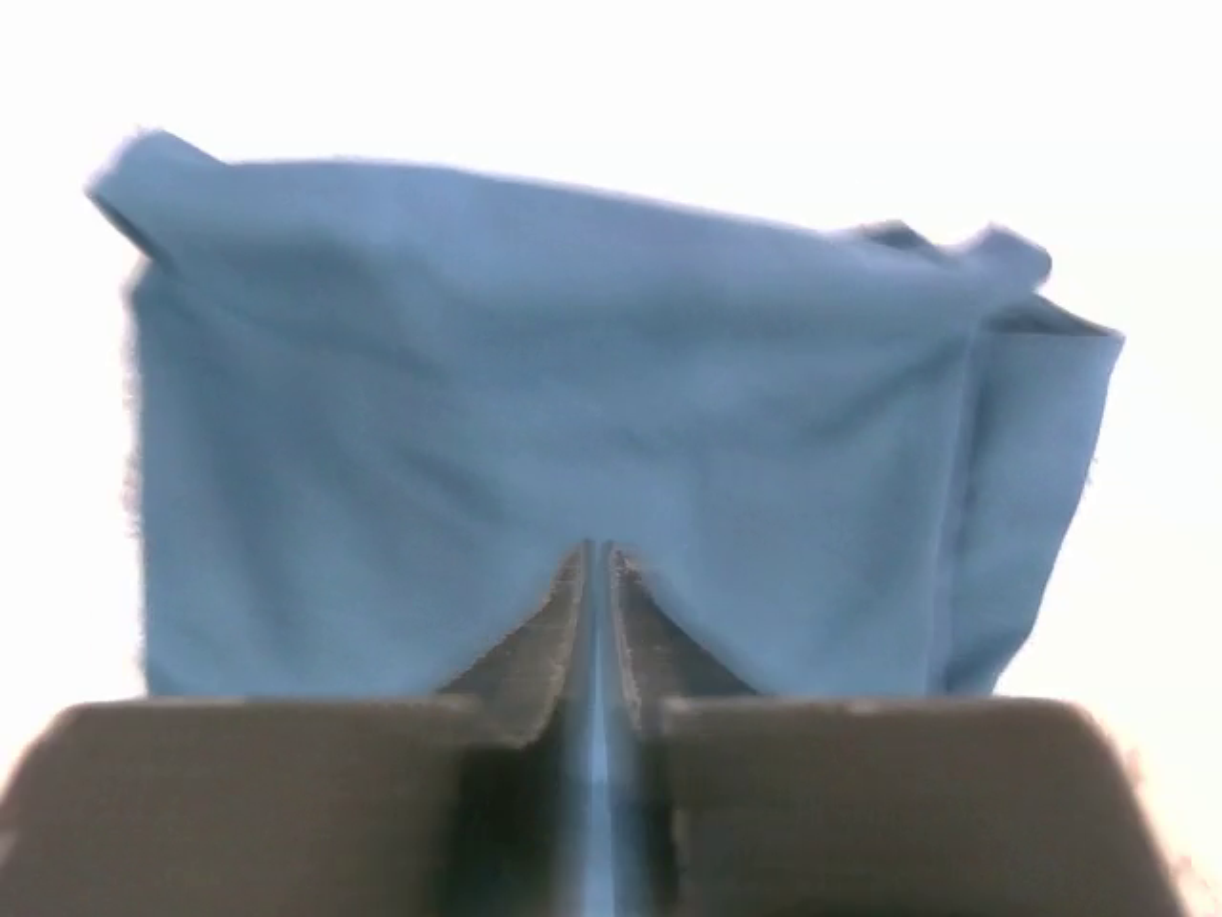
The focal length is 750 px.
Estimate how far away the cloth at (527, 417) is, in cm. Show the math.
Physical span ≈ 30.5 cm
Opposite edges: (141, 413), (1098, 424)
Apparent span = √((1098 - 141)² + (424 - 413)²) = 957 px
Depth = focal length · physical span / apparent span = 750 · 30.5 / 957 = 23.9 cm
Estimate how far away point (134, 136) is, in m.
0.27
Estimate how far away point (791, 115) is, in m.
0.24
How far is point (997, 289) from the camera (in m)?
0.21
